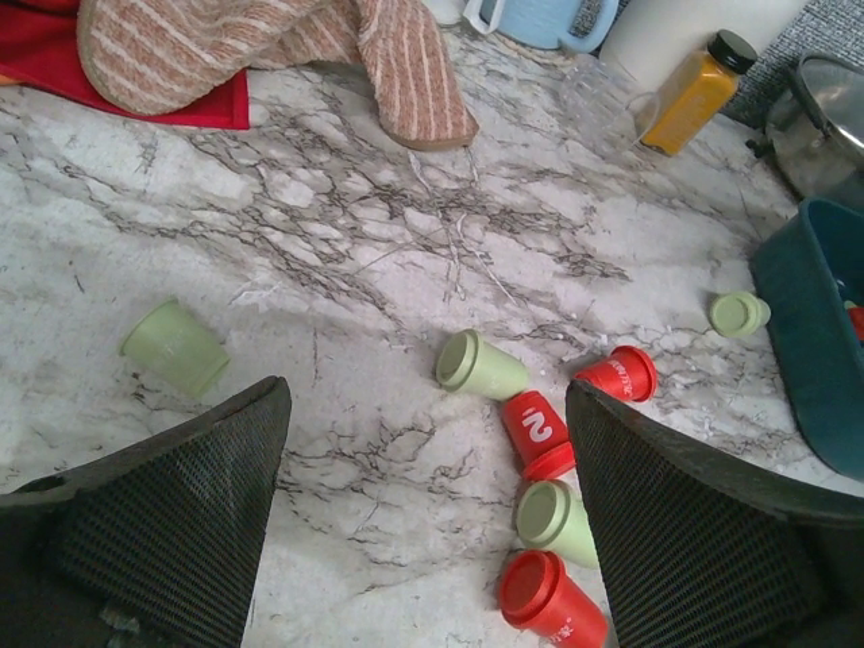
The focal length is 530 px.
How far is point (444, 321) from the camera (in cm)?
31.6
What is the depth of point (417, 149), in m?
0.38
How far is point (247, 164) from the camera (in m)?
0.32
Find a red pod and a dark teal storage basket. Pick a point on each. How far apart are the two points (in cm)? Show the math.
Red pod: at (537, 432), depth ≈ 26.9 cm
Dark teal storage basket: at (812, 262), depth ≈ 41.5 cm
Gap in the image plane ≈ 26.9 cm
Depth gap = 41.5 - 26.9 = 14.6 cm
Total distance = √(gap in the image plane² + depth gap²) = √(26.9² + 14.6²) = 30.6 cm
